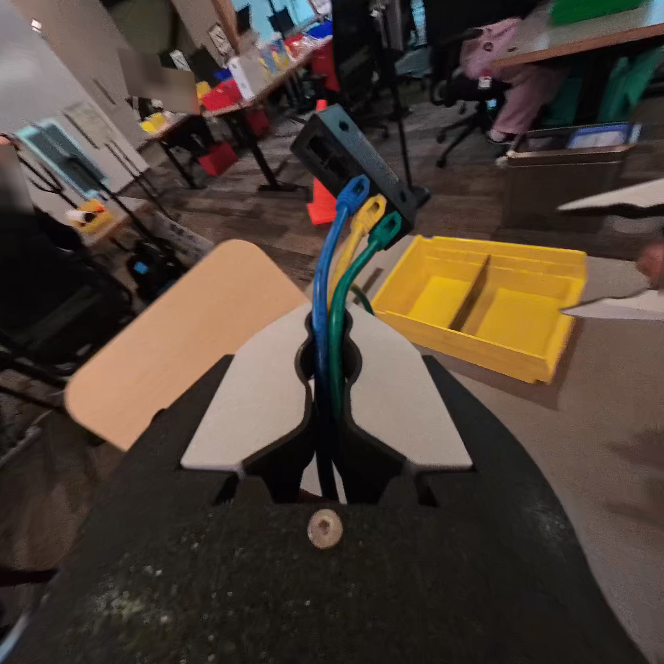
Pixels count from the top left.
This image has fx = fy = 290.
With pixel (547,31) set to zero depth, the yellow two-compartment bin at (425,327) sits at -27.6 inches.
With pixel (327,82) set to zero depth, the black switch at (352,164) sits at -87.3 inches.
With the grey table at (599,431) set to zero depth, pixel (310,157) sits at -9.8 inches.
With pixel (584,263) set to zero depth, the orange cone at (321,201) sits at 64.3 inches.
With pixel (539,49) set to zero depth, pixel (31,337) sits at 8.1 inches.
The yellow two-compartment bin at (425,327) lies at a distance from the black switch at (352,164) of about 14.9 inches.
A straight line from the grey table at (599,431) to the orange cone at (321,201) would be 81.3 inches long.
